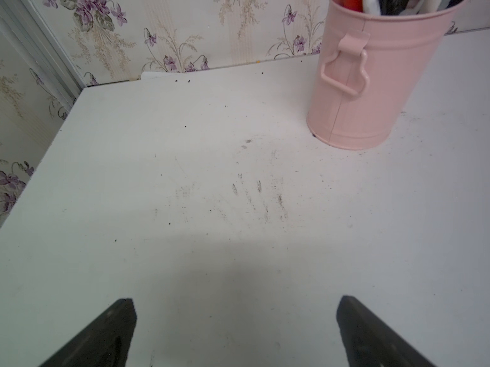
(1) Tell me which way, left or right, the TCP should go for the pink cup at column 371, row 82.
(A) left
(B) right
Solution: (B) right
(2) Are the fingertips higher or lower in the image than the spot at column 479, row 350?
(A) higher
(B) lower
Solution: (A) higher
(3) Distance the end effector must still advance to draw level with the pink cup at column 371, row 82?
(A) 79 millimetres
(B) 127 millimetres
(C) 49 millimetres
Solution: (B) 127 millimetres
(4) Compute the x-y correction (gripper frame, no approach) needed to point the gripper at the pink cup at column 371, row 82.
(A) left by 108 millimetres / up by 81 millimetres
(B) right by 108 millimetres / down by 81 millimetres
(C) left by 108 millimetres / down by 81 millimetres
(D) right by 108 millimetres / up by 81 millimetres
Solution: (D) right by 108 millimetres / up by 81 millimetres
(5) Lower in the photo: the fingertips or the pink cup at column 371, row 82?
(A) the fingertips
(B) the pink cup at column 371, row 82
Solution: (A) the fingertips
